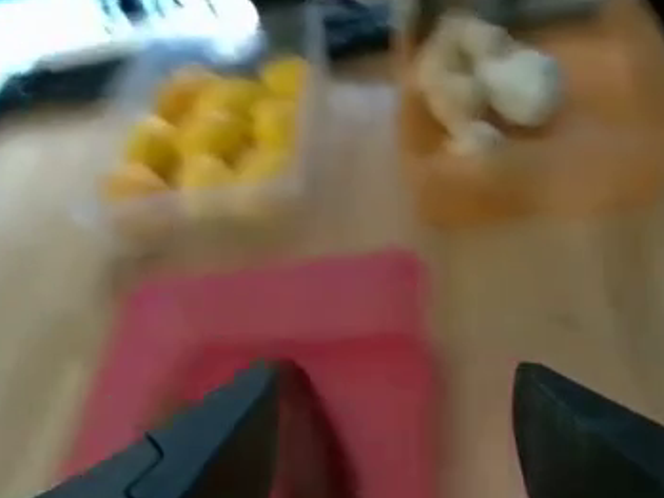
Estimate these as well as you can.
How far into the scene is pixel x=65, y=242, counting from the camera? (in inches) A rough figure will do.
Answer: Looks like 21 inches.
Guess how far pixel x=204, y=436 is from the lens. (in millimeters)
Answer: Roughly 76 millimeters from the viewpoint.
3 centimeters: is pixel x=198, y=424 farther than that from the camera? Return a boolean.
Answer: True
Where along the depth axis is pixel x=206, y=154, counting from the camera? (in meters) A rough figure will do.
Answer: Depth: 0.50 meters.
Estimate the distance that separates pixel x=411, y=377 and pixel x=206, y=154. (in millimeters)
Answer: My estimate is 250 millimeters.
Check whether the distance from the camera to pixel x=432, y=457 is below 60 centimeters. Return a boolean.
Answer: True
